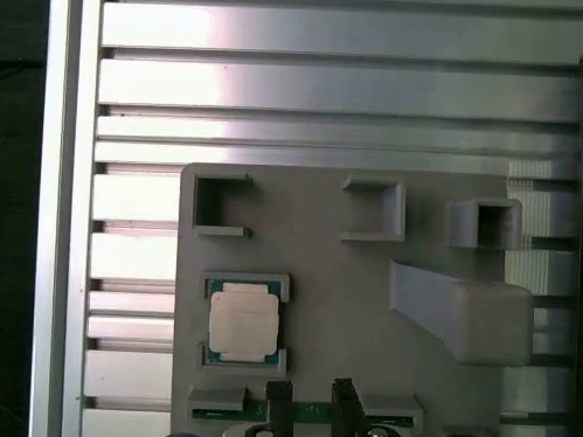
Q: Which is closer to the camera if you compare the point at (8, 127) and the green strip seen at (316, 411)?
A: The green strip seen at (316, 411)
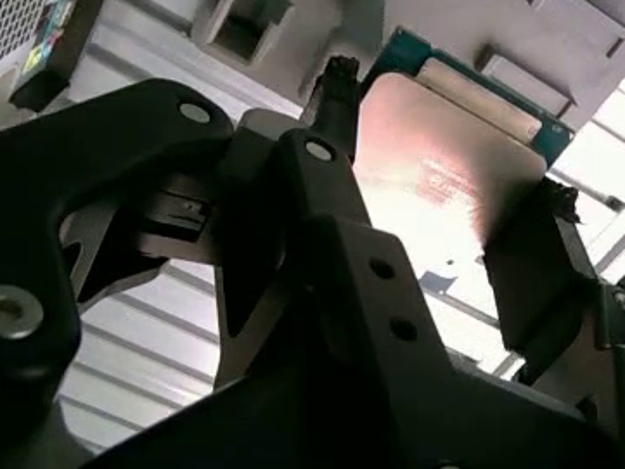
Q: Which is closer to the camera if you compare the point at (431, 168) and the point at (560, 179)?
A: The point at (431, 168)
